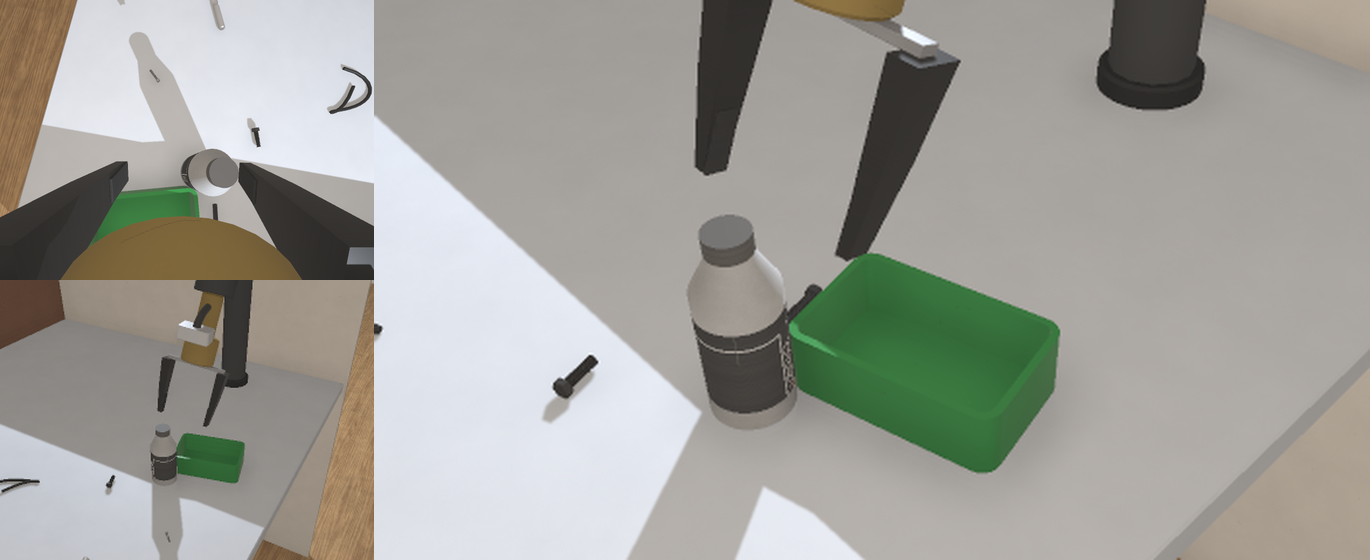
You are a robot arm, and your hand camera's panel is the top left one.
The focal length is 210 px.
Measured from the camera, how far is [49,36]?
3.610ft

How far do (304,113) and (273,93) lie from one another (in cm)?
6.6

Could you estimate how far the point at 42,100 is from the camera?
1049 millimetres

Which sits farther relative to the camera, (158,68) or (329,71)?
(329,71)

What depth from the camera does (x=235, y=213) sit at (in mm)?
331

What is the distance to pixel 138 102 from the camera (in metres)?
0.333

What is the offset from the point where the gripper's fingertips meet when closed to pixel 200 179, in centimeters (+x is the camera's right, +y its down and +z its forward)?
(1.7, 1.8, 6.1)

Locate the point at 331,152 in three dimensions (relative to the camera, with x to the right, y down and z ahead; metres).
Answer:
(0.259, 0.022, 0.372)

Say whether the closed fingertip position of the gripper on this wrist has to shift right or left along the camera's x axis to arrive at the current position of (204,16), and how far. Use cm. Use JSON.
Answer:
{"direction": "right", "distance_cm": 3.5}

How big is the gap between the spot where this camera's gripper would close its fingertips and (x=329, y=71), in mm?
391

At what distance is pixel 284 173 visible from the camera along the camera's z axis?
35.3 cm

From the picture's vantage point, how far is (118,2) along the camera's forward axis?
0.353 meters

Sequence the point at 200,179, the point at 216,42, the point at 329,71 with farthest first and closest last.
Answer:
the point at 329,71 → the point at 216,42 → the point at 200,179

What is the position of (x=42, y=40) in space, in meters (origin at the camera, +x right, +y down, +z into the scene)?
(-0.762, -0.523, 1.092)

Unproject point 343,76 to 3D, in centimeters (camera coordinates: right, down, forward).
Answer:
(30.2, -12.3, 40.0)

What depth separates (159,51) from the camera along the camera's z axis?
1.153 feet

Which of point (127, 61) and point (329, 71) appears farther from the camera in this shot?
point (329, 71)

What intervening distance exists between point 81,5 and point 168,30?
146 mm

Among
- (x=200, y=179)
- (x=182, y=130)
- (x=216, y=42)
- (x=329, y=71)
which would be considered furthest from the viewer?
(x=329, y=71)

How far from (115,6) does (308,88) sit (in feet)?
1.219

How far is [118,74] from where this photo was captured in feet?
1.099

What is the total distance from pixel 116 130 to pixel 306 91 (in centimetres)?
34.3

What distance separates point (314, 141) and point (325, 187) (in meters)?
0.080

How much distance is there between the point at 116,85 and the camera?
332 millimetres

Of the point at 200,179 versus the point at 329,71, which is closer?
the point at 200,179

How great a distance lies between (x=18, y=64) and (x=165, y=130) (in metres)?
1.155
